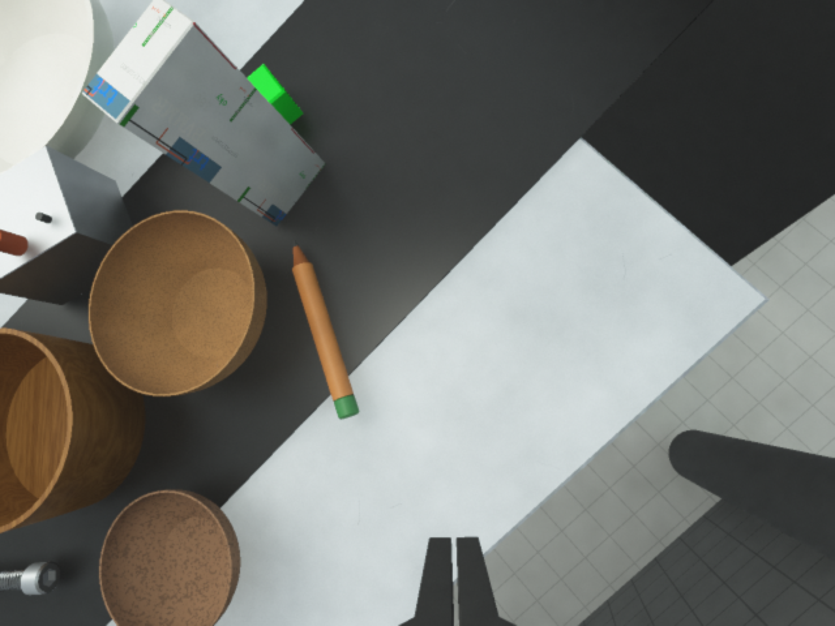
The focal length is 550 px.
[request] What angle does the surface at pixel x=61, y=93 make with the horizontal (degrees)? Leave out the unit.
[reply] 0
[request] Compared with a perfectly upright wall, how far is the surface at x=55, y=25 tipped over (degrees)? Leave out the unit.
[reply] 59
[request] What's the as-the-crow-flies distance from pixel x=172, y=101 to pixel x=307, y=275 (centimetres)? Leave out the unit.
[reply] 12.6
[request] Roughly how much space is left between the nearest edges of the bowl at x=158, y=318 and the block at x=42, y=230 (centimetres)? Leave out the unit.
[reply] 1.9
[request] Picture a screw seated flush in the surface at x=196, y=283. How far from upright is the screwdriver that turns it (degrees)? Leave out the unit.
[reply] 1
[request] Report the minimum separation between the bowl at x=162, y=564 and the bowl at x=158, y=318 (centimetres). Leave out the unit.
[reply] 5.4
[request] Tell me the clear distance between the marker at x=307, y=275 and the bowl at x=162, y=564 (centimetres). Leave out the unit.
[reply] 8.4
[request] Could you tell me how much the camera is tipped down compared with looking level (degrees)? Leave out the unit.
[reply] 75
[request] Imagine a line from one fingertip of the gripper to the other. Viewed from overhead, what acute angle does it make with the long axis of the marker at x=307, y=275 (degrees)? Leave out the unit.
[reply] 72
